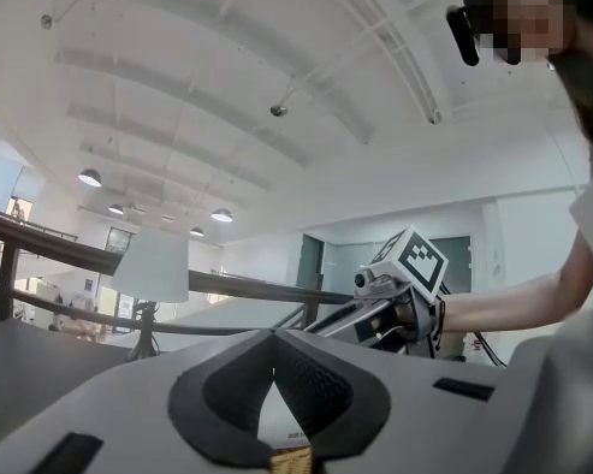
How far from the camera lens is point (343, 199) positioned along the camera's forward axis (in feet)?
9.71

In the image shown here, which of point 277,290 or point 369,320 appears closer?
point 369,320

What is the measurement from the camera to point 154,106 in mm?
2274

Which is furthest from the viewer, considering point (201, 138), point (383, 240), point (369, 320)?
point (383, 240)

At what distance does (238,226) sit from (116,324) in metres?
4.99

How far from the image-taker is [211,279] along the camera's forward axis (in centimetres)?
61.4

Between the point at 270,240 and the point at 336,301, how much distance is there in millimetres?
3552

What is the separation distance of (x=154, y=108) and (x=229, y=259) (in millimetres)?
4384

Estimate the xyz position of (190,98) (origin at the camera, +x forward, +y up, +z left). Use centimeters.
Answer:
(218.0, 223.0, 160.2)

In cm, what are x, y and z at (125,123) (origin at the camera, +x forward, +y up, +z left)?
(241.4, 239.4, 339.2)

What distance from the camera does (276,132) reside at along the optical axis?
3.01m

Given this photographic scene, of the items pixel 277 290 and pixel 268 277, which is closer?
pixel 277 290

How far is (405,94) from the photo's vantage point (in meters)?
1.87

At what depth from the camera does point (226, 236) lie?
18.150 ft

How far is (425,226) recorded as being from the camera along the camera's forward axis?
3093mm

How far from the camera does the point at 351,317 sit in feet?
0.56

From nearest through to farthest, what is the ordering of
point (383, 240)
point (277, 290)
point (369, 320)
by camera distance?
point (369, 320)
point (277, 290)
point (383, 240)

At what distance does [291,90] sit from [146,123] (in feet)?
9.90

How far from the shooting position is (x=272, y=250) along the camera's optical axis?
439.4cm

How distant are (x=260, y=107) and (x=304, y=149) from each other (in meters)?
1.19

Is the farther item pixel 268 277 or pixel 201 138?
pixel 268 277

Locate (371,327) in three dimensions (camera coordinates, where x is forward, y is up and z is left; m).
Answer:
(0.155, -0.084, -0.071)

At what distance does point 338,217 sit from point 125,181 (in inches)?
239.03
